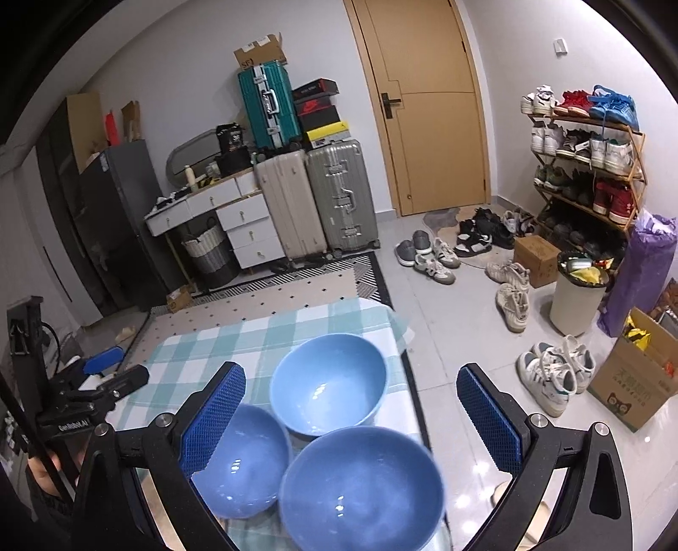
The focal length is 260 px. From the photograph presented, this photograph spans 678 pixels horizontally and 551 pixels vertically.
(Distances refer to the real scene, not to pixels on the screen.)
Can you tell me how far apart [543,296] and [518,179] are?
3.998 feet

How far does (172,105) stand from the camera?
1331 mm

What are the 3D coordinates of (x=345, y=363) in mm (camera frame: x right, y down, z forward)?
(-11, 112, 392)

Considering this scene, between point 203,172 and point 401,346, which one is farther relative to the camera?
point 203,172

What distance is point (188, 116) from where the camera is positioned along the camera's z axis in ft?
4.700

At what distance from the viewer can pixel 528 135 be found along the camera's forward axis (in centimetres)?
130.4

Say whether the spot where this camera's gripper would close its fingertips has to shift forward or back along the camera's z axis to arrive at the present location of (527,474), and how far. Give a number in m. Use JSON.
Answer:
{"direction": "back", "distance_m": 0.087}

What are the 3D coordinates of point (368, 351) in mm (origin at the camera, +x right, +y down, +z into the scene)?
(23, 86, 366)

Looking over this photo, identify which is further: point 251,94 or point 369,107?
point 369,107

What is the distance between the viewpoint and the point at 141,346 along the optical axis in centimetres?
144.0

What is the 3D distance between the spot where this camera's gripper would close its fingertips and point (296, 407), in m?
0.277

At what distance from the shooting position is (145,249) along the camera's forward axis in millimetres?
1554

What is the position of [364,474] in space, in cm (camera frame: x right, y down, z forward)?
(1.5, 22.7, 26.5)

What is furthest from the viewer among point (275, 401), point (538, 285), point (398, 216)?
point (398, 216)

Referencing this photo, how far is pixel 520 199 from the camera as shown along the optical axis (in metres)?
1.726

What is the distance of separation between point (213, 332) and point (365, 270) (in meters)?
1.074

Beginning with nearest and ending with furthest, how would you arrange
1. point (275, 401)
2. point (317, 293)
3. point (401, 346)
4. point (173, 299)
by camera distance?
1. point (275, 401)
2. point (401, 346)
3. point (317, 293)
4. point (173, 299)

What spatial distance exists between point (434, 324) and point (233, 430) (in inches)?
37.26

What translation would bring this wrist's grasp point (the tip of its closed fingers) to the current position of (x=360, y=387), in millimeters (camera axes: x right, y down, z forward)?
(12, 116, 263)

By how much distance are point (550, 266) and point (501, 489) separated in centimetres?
105.1

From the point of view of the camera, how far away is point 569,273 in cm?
70.6

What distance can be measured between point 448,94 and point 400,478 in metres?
2.379

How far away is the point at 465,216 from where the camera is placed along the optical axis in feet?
6.384

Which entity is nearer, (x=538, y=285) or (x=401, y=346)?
(x=401, y=346)

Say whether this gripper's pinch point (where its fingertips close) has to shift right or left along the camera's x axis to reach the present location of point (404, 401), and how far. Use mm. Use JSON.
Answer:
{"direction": "right", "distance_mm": 78}

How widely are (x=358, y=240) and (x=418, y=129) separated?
1086 millimetres

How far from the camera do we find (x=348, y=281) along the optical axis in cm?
149.9
